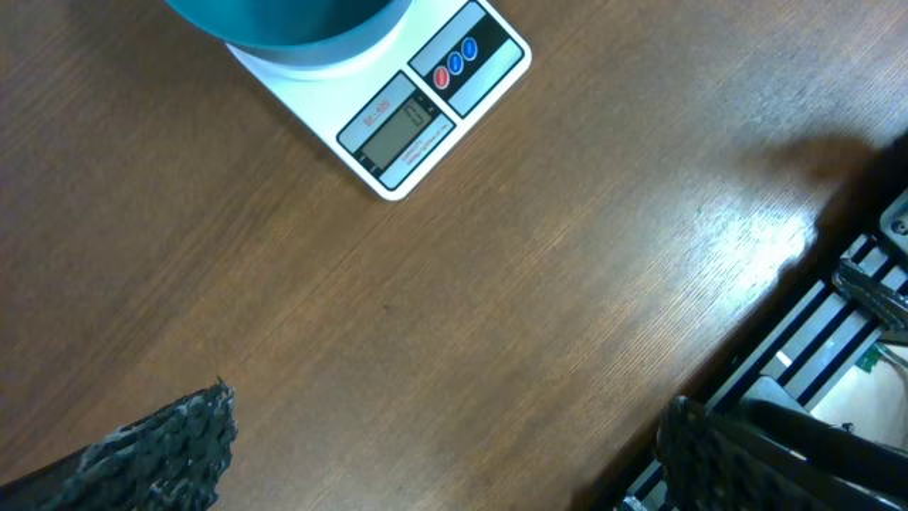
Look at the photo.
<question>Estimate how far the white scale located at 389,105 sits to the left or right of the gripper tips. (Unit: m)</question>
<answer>Around 0.046 m left.</answer>
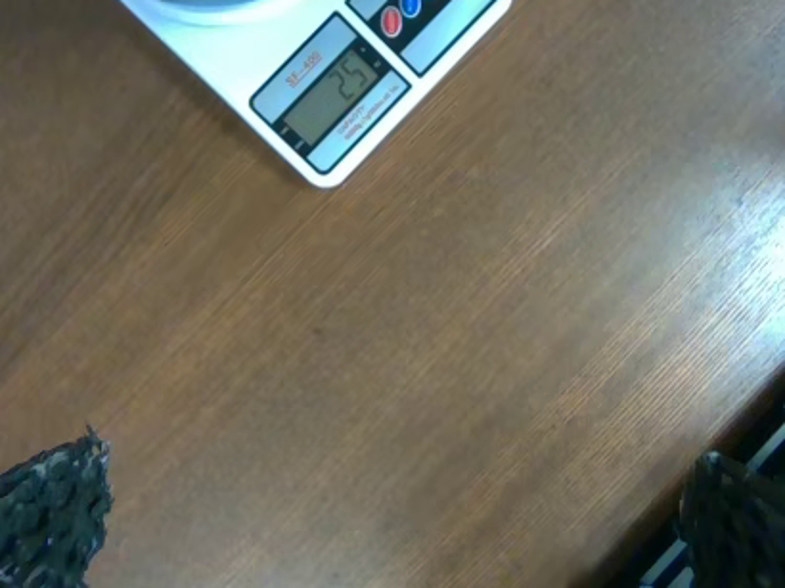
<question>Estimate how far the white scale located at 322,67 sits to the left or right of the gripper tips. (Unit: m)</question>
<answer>Around 0.044 m left.</answer>
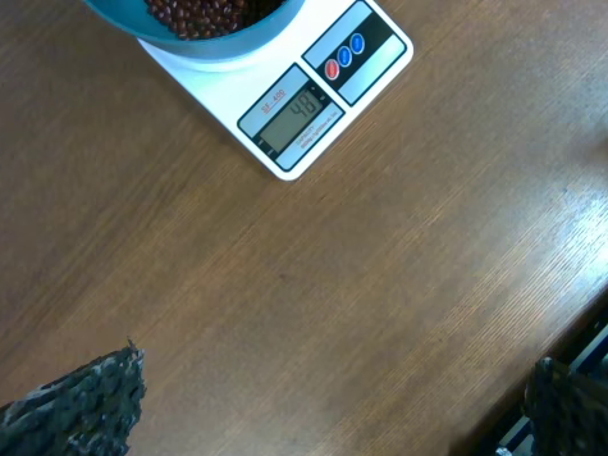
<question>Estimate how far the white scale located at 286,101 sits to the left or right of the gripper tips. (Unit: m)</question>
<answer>Around 0.044 m left.</answer>
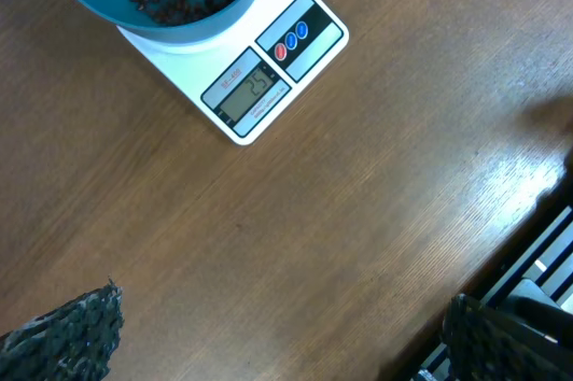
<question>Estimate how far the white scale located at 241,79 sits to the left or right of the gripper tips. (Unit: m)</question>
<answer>Around 0.044 m left.</answer>
